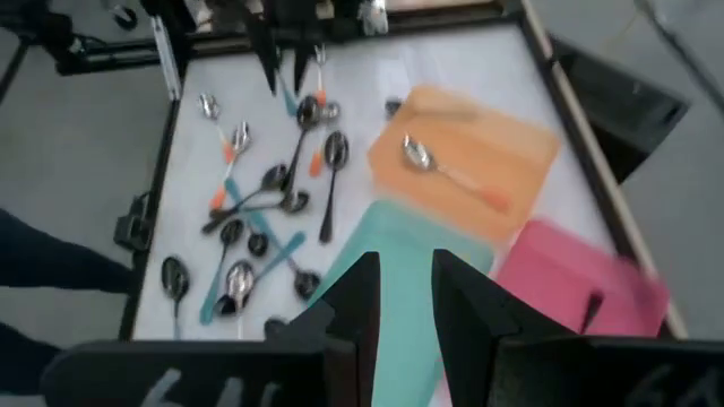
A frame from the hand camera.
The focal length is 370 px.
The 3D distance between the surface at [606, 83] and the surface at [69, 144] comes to 2232 mm.
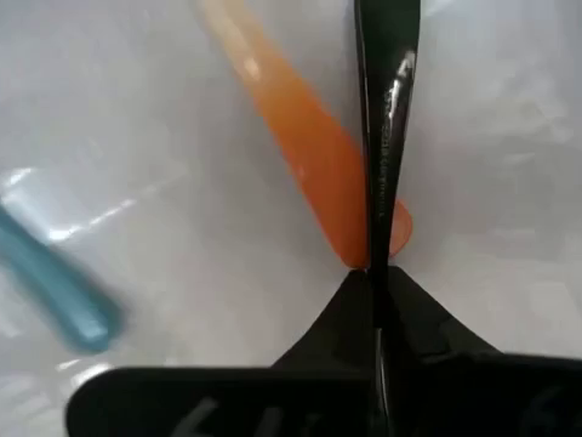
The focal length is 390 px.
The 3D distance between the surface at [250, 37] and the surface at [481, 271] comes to 85 mm.
